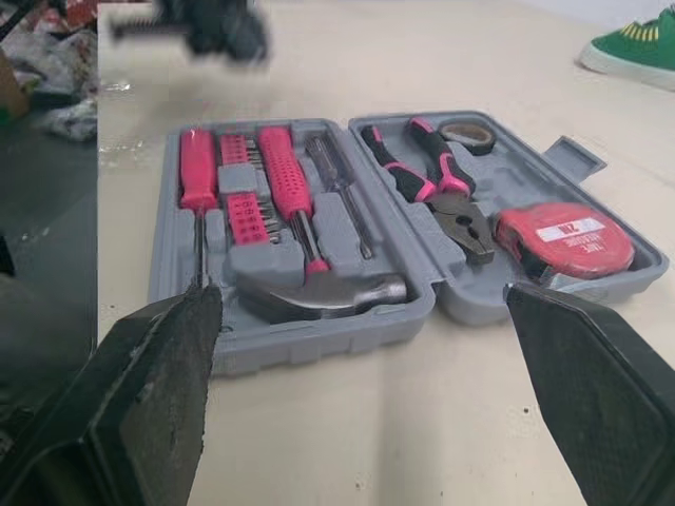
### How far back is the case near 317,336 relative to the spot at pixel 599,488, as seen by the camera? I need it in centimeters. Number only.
9.4

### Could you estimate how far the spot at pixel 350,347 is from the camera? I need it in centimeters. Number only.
17.2

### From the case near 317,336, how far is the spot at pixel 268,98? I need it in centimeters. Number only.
28.9

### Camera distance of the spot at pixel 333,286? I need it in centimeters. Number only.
18.3

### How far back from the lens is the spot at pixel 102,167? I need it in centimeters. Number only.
28.1

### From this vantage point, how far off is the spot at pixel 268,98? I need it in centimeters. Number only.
38.2

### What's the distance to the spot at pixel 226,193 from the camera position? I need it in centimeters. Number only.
23.5

